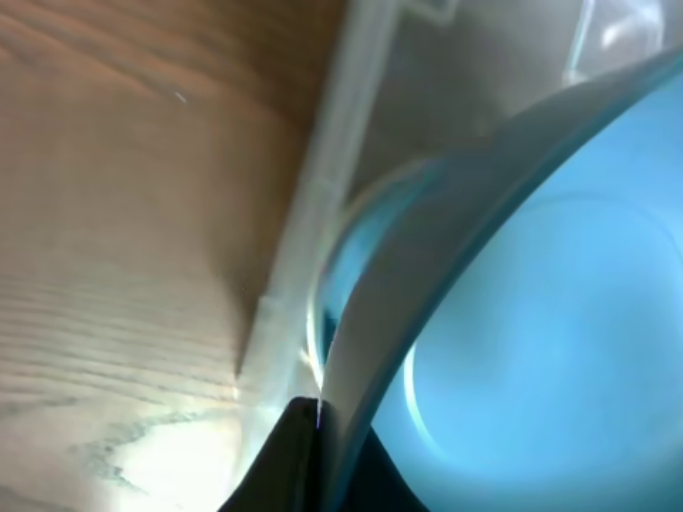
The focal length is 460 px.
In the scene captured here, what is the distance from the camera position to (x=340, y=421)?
0.243ft

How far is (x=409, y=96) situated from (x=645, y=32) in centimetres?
20.0

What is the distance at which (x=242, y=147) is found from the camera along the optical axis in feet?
0.901

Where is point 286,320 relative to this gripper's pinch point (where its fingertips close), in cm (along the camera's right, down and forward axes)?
(-2.9, 0.7, 20.0)

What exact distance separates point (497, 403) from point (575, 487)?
0.038m

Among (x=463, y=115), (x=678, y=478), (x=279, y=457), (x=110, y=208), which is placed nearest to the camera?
(x=279, y=457)

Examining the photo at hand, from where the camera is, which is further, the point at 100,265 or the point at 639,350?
the point at 100,265

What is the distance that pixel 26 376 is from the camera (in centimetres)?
24.8

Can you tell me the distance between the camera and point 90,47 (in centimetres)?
24.2

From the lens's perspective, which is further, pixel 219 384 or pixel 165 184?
pixel 219 384

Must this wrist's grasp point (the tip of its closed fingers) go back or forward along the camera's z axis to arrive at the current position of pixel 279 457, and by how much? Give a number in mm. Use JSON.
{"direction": "back", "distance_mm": 28}

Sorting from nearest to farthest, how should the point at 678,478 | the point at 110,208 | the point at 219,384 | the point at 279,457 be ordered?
the point at 279,457, the point at 678,478, the point at 110,208, the point at 219,384

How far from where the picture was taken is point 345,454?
67mm

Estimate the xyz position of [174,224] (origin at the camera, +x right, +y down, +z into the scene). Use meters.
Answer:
(-0.099, -0.019, 0.266)

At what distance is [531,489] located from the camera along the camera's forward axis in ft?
0.498

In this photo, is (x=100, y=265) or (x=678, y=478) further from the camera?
(x=100, y=265)

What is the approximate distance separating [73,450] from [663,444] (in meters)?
0.287

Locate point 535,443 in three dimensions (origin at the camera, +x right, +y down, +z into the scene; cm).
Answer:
(6.3, 6.1, 15.3)

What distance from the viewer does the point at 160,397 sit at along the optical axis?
0.274 metres

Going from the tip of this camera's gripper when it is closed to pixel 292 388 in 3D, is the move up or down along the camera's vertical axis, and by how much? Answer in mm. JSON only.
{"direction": "down", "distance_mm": 53}

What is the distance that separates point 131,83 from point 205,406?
196mm

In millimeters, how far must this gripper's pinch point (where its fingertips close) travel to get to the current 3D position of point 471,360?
69

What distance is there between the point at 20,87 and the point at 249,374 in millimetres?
208

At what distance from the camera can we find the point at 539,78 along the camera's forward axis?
0.337m

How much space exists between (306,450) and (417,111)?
27.4cm

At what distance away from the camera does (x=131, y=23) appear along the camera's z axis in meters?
0.247

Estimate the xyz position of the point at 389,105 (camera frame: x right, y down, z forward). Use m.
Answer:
(0.030, -0.097, 0.302)
